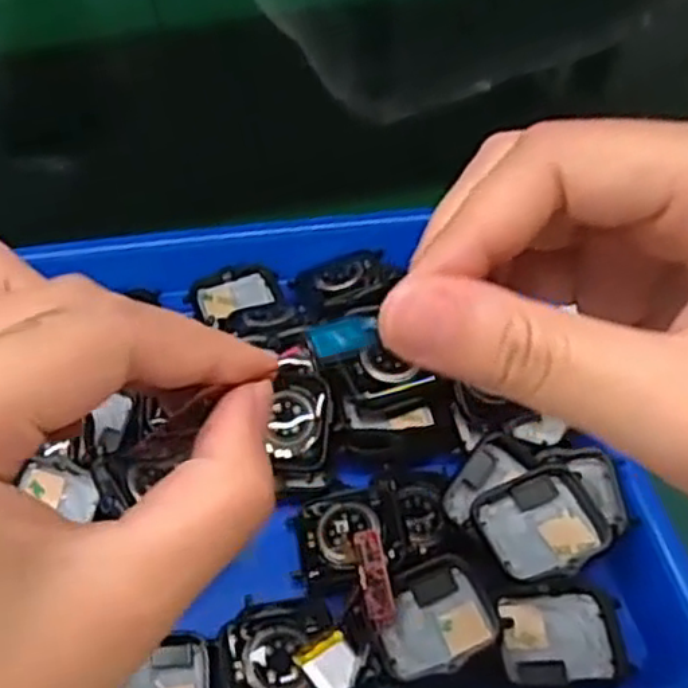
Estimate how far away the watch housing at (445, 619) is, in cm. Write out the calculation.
Opposite edges: (381, 660), (490, 606)
True size ≈ 4.2 cm
Apparent size = √((490 - 381)² + (660 - 606)²) = 122 px
Focal length ≈ 870 px
Distance from the camera = focal length × true size / apparent size = 870 × 4.2 / 122 = 30.0 cm
